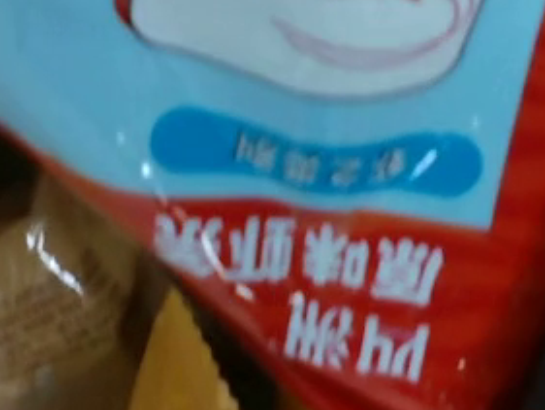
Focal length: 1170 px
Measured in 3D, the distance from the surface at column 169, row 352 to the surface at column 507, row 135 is 0.073 meters.
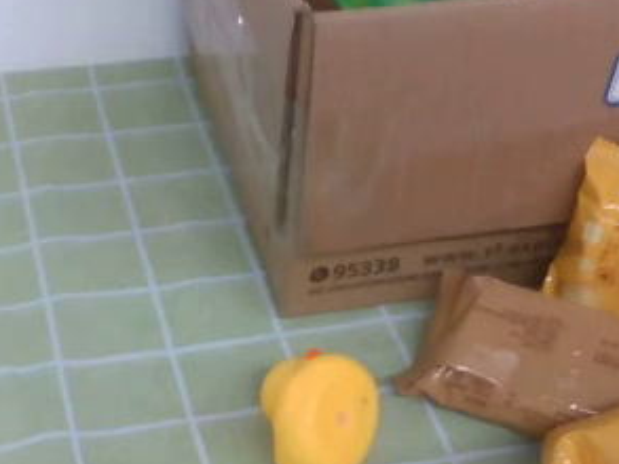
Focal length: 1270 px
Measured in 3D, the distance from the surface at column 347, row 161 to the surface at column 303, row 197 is 0.023 meters.
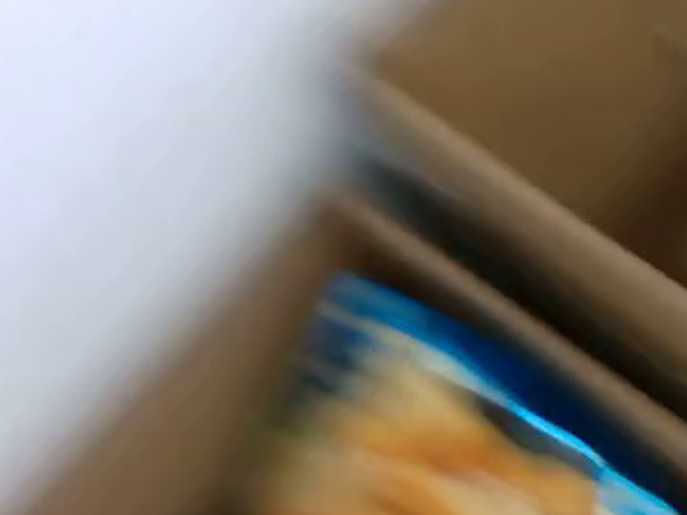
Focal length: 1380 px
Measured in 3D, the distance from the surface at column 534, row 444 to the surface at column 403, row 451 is 0.034 meters.
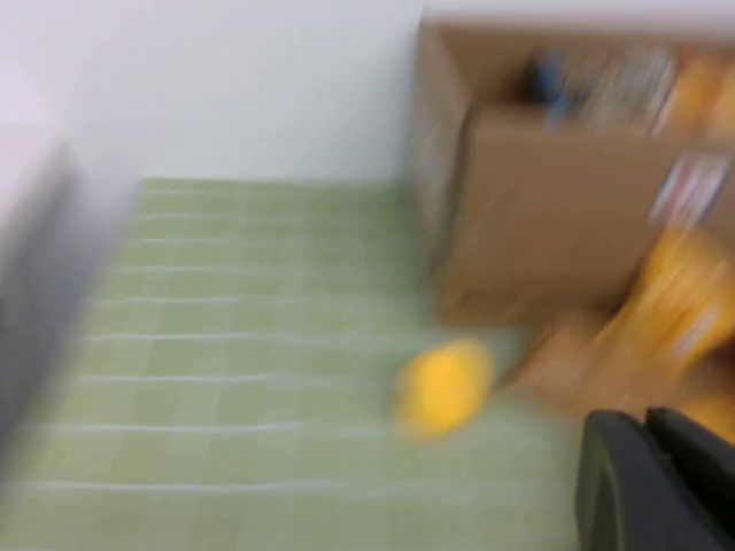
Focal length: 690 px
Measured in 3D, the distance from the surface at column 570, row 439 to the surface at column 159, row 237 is 0.348 meters.
